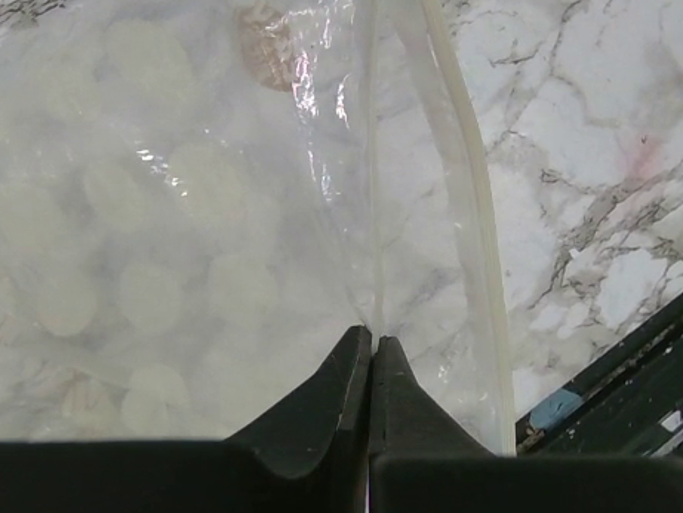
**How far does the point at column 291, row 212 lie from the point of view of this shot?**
30.6 cm

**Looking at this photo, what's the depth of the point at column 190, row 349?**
30.9 cm

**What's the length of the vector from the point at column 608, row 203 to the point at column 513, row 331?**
9.8 cm

